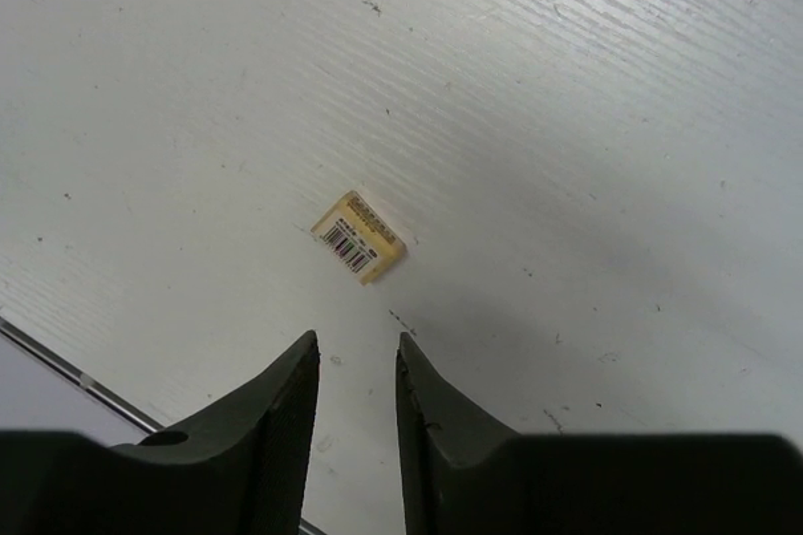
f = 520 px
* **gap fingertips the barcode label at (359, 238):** 6.7cm
